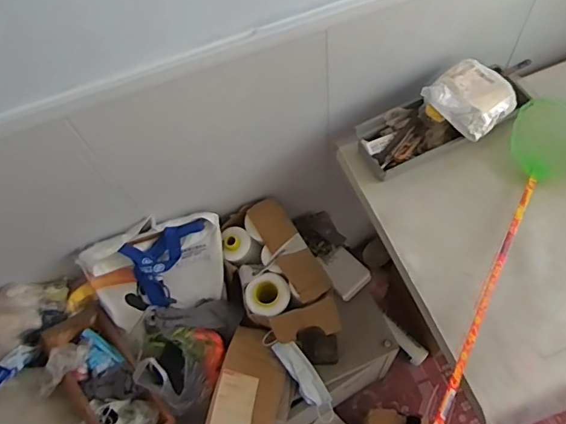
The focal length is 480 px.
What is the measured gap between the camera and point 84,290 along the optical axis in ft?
3.503

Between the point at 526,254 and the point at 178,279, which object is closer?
the point at 526,254

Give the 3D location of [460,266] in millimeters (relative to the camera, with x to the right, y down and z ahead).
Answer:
(293, 90, 779)

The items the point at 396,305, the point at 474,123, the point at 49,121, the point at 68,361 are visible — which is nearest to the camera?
the point at 49,121

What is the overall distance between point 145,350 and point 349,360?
17.41 inches

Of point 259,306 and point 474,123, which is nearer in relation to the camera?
point 474,123

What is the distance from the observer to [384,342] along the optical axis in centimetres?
105.7

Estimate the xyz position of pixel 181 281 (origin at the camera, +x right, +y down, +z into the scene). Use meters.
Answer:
(-0.217, 0.149, 1.038)

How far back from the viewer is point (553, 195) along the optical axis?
2.553 feet

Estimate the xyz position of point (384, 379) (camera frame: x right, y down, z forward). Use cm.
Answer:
(29.7, 49.1, 139.0)

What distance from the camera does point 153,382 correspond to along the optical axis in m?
0.912

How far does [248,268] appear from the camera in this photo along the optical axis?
1.017 meters

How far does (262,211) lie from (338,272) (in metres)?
0.231

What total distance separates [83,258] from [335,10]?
66.7cm

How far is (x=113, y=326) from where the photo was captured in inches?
41.91

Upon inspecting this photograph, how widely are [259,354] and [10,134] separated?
24.05 inches

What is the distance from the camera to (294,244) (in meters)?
1.006

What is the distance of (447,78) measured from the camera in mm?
828

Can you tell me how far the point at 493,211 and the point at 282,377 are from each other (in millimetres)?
540

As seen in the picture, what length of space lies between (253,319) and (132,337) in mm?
283

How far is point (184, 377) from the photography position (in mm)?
917

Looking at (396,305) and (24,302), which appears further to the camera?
(396,305)

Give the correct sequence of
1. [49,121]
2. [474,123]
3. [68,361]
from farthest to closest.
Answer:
[68,361] → [474,123] → [49,121]
